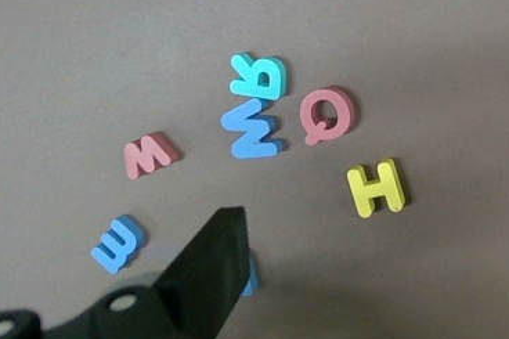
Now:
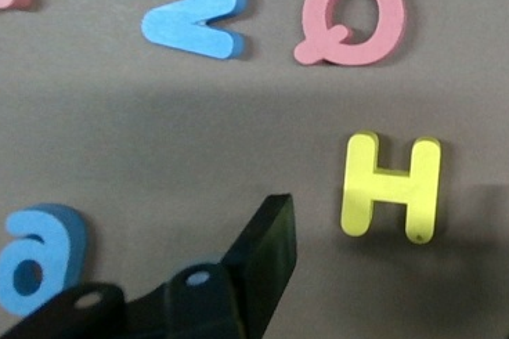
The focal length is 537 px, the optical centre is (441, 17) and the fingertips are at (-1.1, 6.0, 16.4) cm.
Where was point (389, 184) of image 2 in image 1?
[373, 188]
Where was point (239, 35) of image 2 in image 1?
[279, 139]
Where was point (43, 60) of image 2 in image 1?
[196, 181]
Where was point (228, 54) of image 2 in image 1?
[276, 152]
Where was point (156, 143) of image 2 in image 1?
[261, 204]
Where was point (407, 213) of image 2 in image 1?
[386, 199]
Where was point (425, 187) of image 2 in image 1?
[390, 184]
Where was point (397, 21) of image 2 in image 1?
[346, 110]
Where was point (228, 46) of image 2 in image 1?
[274, 148]
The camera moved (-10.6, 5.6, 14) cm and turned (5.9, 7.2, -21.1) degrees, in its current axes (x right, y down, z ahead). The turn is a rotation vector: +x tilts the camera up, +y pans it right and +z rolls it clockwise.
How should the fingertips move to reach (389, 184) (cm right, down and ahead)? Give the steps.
Same point in image 1: (373, 188)
Lens distortion: small
Corrected for the turn = (373, 188) rotated by (-5.9, -7.2, 21.1) degrees = (228, 205)
Disparity in x = 228 - 389 = -161 px
Pixels from centre = 228 - 441 = -213 px
Depth = (focal length * move right - pixels from centre * move ahead) / disparity = (537 * (-10.6) - (-213) * 14) / (-161) = (-5692.2 - (-2982)) / (-161) = -2710.2 / (-161) = 16.8 cm
Right of the camera = (x - centre x) * depth / focal length = (389 - 441) * 16.8 / 537 = -1.6 cm
Down from the camera = (y - centre y) * depth / focal length = (184 - 17) * 16.8 / 537 = 5.2 cm
Offset = (right, down, depth) - fingertips = (-1.6, 5.2, 16.8) - (-1.1, 6.0, 16.4) = (-0.5, -0.8, 0.4) cm
Between the fingers? maybe
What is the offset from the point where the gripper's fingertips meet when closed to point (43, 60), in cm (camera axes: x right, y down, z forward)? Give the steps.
Same point in image 1: (196, 181)
Lens distortion: small
Corrected for the turn = (196, 181) rotated by (-5.9, -7.2, 21.1) degrees = (42, 133)
Disparity in y = 133 - 60 = 73 px
Pixels from centre = 133 - 17 = 116 px
Depth = (focal length * move down - pixels from centre * move ahead) / disparity = (537 * 5.6 - 116 * 14) / 73 = (3007.2 - 1624) / 73 = 1383.2 / 73 = 18.9 cm
Right of the camera ≈ -14.2 cm
Down from the camera ≈ 1.5 cm
Offset = (right, down, depth) - fingertips = (-14.2, 1.5, 18.9) - (-1.1, 6.0, 16.4) = (-13.1, -4.5, 2.5) cm
Between the fingers? no
